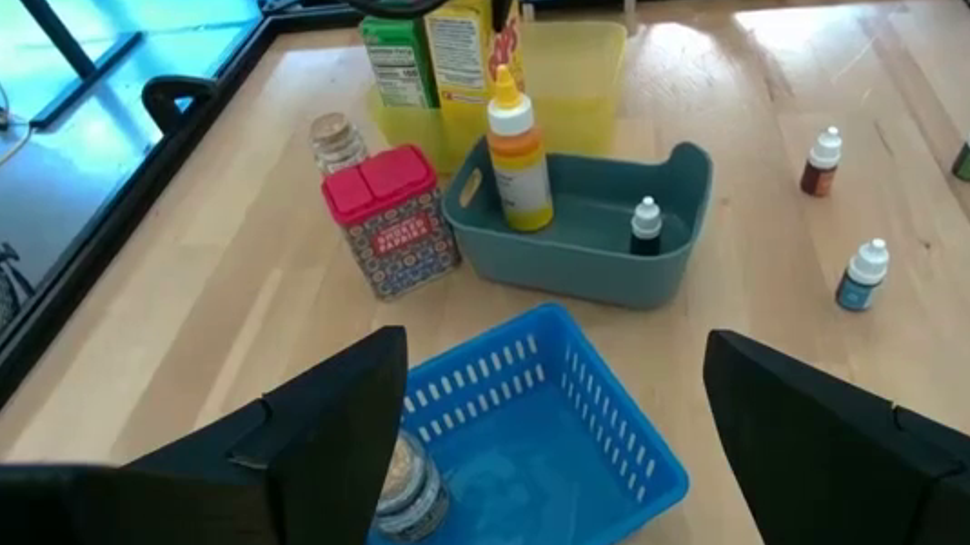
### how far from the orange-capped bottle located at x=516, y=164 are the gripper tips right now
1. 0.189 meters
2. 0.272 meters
2

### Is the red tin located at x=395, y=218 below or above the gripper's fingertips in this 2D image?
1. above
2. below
1

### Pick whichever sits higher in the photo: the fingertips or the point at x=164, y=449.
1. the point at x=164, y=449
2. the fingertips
2

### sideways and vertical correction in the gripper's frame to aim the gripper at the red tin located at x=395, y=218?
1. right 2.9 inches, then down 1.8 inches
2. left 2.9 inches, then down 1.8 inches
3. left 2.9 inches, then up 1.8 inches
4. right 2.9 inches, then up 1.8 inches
2

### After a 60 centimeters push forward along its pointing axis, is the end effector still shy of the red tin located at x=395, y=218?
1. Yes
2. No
2

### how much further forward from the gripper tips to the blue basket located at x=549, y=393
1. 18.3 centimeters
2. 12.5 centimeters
1

